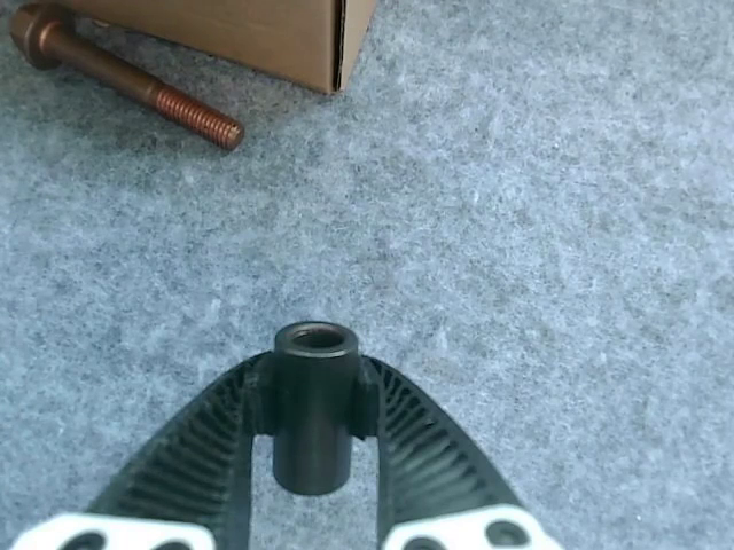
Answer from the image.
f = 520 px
What's the z-distance of the point at (709, 171) from the camera? Tell me briefly. The z-distance from the camera to the point at (709, 171) is 170 mm.
What's the length of the vector from the point at (634, 167) to the point at (517, 316)? Tell me briefly. Measured in 3D, the distance from the point at (634, 167) to the point at (517, 316) is 64 mm.
Is the point at (201, 21) out past 60 mm from the camera? Yes
Camera distance of the point at (634, 167)? Tell me briefly. From where the picture was taken, the point at (634, 167) is about 169 mm away.
Could you estimate how far the point at (293, 182) is from the camera? Tell me briefly. In this image, the depth of the point at (293, 182) is roughly 159 mm.
How far back from the lens is the point at (414, 316)? Tell me briefly. The depth of the point at (414, 316) is 153 mm.
